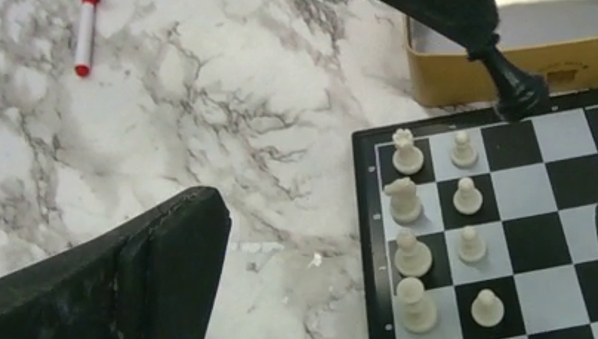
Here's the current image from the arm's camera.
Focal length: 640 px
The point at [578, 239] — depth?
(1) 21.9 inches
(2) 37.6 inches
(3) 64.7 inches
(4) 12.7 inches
4
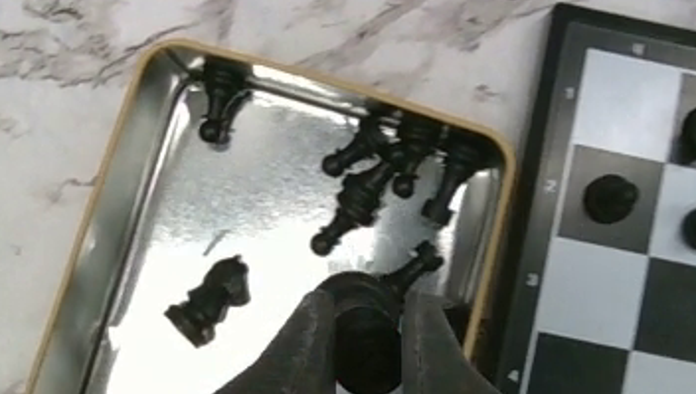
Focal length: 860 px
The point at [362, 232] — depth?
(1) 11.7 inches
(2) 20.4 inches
1
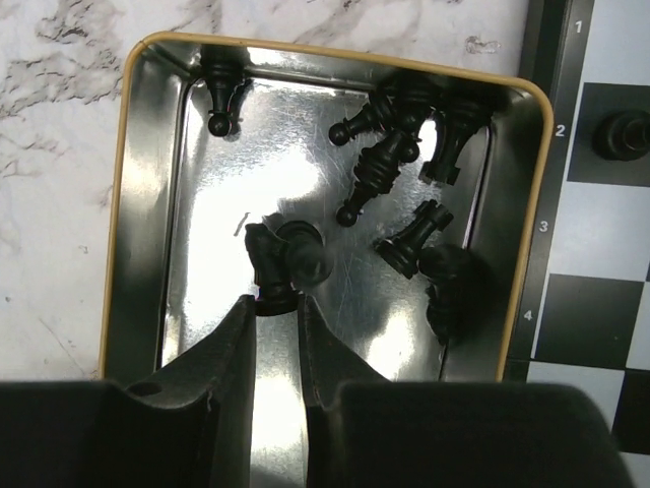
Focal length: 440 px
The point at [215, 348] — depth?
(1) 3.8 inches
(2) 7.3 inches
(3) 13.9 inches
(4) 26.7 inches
1
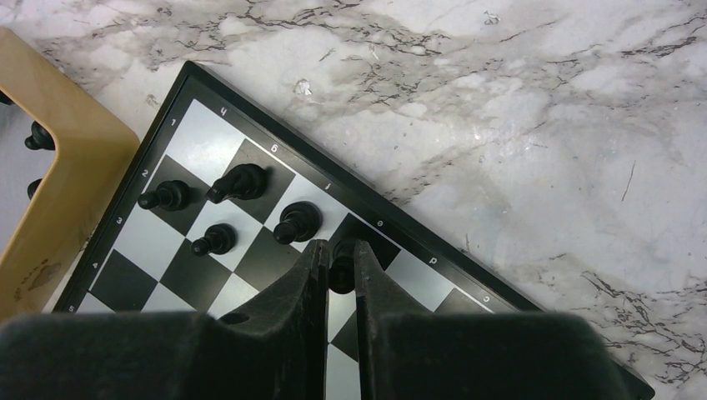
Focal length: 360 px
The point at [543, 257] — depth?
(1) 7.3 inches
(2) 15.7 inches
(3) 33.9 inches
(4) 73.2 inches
1
